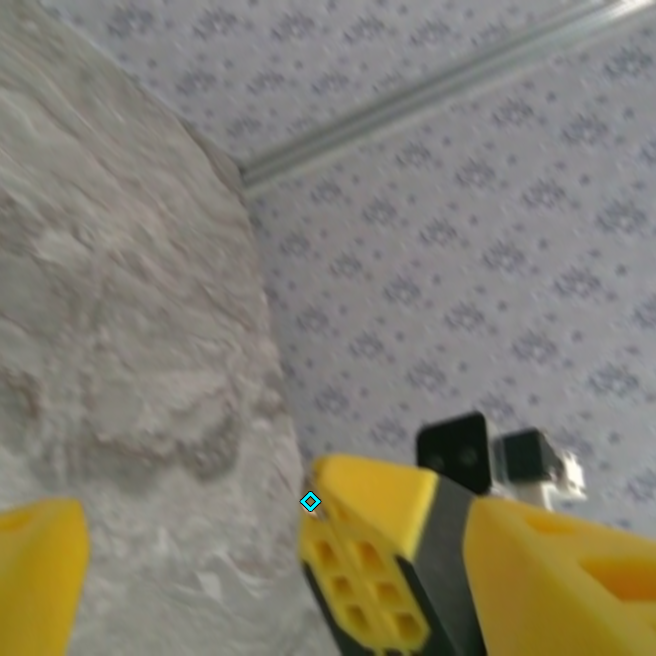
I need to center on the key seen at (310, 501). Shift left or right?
right
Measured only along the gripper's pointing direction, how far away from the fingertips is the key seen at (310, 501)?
7.3 centimeters
